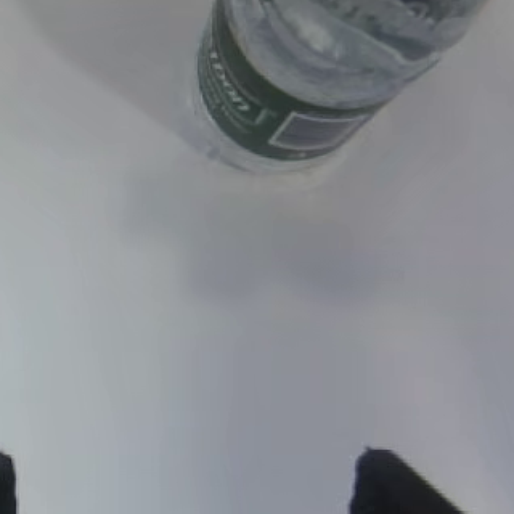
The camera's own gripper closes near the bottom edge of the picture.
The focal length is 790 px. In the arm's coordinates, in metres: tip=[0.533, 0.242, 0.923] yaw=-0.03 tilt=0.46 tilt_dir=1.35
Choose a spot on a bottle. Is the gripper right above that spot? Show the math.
Bottle: pixel (323, 28)
Where the gripper would land: (137, 431)
Gap right in the image ≈ 0.033 m
Gap up in the image ≈ 0.093 m
Image right, in the arm's axes = (cos(yaw), sin(yaw)) = (cos(-0.03), sin(-0.03)) = (1.000, -0.030)
Image up, in the arm's axes = (-sin(yaw), cos(yaw)) = (0.030, 1.000)
Move = gap right × image right + gap up × image up = 0.033 × (1.000, -0.030) + 0.093 × (0.030, 1.000) = (0.036, 0.092) m
Target = tip + move = (0.533, 0.242) + (0.036, 0.092) = (0.569, 0.334) m
Distance to move = √(0.036² + 0.092²) = 0.099 m
Lined up (within 0.02 m)? 0.099 ≥ 0.02, so no
